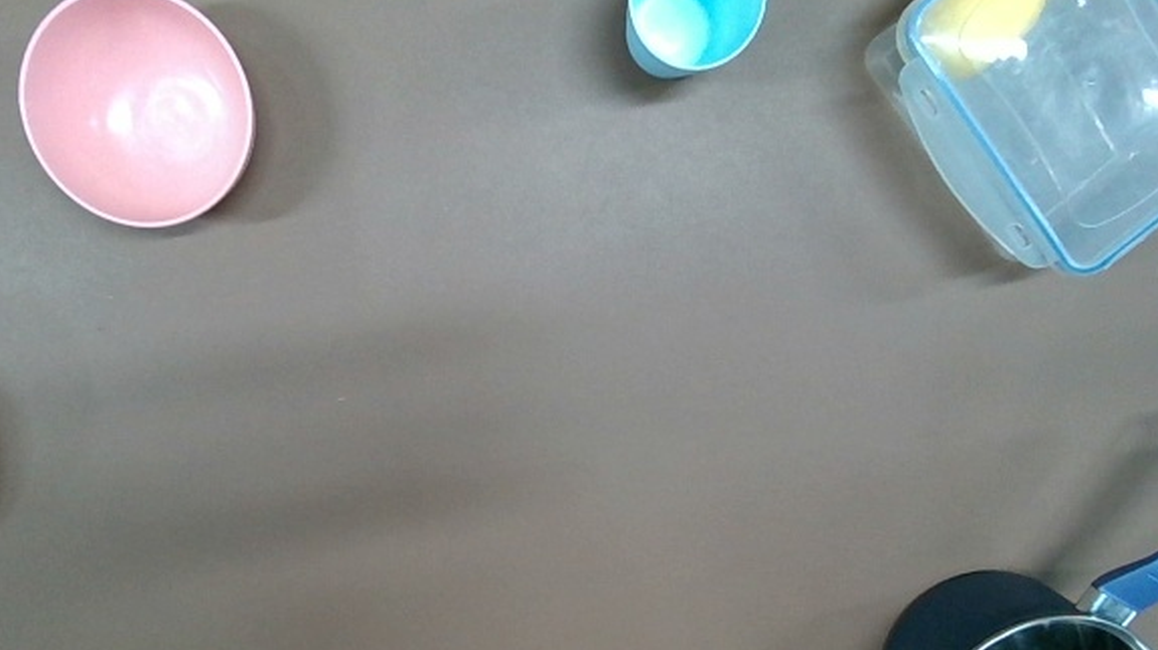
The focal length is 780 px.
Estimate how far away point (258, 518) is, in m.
0.579
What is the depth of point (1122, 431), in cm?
58.4
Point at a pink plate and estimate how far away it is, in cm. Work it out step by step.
Location: (135, 91)
Edge pixels: (58, 182), (215, 26)
Size in the image = √((215 - 58)² + (182 - 26)²) = 221 px
Physical size ≈ 13.7 cm
Distance from the camera = focal length × physical size / size in the image = 780 × 13.7 / 221 = 48.4 cm
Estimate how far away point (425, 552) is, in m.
0.589
